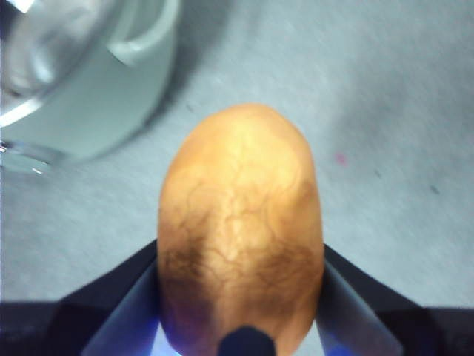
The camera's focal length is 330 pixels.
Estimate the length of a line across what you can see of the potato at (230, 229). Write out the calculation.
Physical span ~ 4.7 cm
Edge pixels: (158, 229), (321, 229)
Span in pixels = 321 - 158 = 163 px
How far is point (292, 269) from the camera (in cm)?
8.5
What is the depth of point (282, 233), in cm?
8.4
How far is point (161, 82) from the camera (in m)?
0.312
